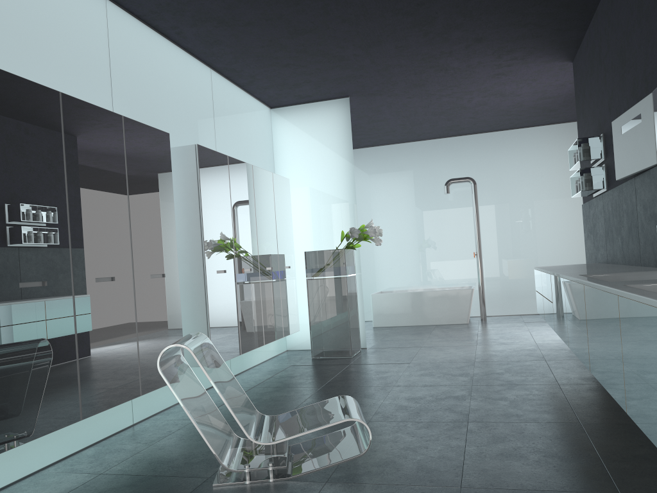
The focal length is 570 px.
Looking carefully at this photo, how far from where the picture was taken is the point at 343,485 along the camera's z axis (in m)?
3.30

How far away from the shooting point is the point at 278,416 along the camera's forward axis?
158 inches

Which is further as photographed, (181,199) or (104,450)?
(181,199)

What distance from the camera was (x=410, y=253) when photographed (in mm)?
12131

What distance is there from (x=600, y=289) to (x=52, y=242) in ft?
10.8

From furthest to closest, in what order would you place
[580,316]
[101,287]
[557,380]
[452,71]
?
[452,71], [557,380], [101,287], [580,316]

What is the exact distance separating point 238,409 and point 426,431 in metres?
1.48

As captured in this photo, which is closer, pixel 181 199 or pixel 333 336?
pixel 181 199

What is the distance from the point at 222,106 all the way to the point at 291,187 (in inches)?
76.8

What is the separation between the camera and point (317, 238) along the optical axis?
8.68m

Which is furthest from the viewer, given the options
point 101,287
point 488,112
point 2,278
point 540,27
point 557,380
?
point 488,112

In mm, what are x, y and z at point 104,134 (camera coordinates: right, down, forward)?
(-1673, -931, 4257)

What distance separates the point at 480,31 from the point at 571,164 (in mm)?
1942

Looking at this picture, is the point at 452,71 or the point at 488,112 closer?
the point at 452,71

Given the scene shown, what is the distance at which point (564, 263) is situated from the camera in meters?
11.3

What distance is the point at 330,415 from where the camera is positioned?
3.67 metres

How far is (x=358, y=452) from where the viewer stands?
3504 millimetres

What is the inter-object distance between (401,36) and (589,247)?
141 inches

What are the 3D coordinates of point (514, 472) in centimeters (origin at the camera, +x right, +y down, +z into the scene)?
(108, 125, 332)

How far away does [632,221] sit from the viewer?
201 inches

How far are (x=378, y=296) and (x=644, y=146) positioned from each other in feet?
23.1

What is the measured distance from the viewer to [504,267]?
11.6m

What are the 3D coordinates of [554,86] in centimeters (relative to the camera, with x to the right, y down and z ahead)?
(350, -266, 879)
